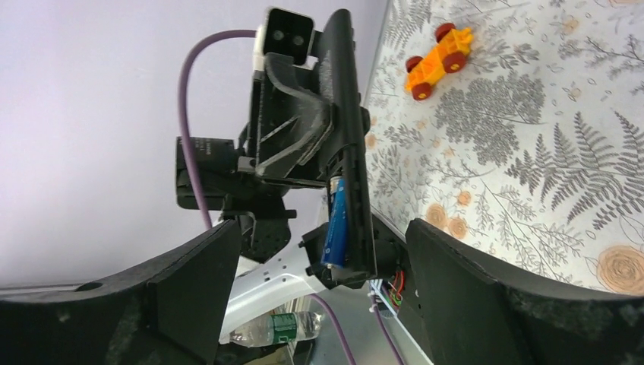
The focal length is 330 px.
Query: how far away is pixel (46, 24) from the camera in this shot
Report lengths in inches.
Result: 19.8 inches
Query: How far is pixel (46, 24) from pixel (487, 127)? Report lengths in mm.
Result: 658 millimetres
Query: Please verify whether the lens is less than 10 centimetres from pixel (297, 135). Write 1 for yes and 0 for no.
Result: 0
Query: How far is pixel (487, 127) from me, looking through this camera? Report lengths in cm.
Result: 38.6 centimetres
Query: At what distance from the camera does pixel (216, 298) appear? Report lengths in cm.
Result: 11.8 centimetres
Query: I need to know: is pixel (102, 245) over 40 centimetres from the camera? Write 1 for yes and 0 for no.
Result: 1
